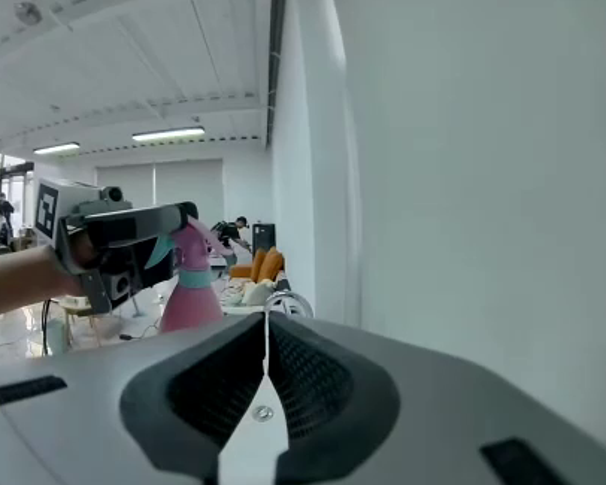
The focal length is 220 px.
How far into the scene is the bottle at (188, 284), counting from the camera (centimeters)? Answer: 20.0 centimeters
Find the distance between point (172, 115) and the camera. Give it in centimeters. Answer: 236.9 centimeters
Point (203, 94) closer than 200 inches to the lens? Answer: yep
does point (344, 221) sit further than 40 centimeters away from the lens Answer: yep
